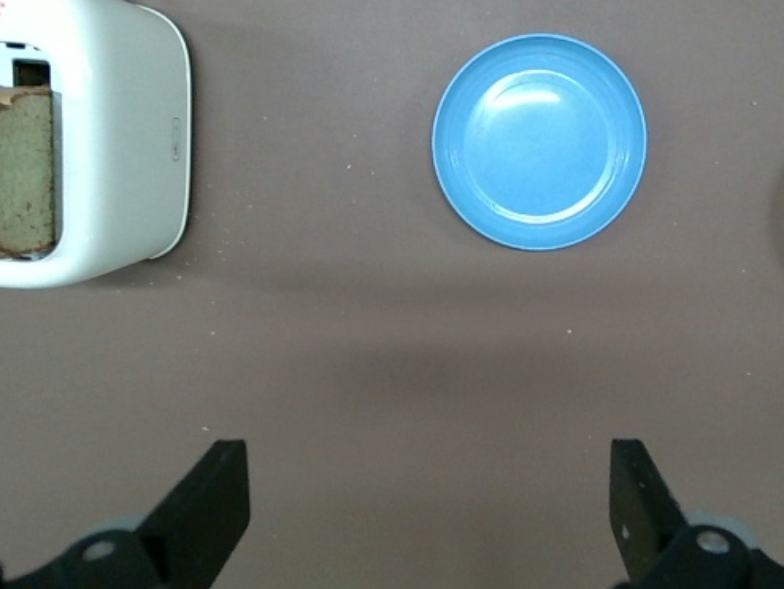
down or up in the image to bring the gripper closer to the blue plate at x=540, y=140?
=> up
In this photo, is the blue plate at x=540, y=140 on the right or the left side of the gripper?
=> right
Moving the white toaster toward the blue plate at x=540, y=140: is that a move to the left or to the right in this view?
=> right
